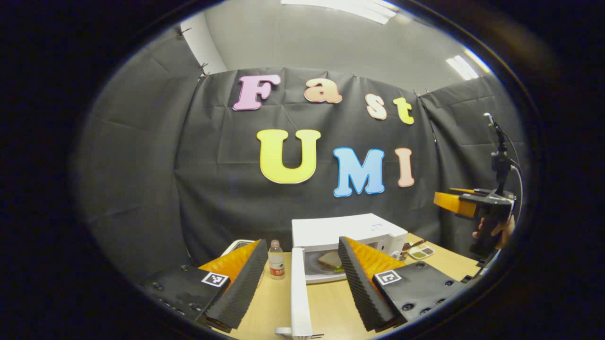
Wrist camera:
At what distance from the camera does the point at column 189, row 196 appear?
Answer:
65.6 centimeters
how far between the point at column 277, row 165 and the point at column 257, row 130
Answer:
25.1 centimeters
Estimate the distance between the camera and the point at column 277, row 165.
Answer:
77.5 centimeters
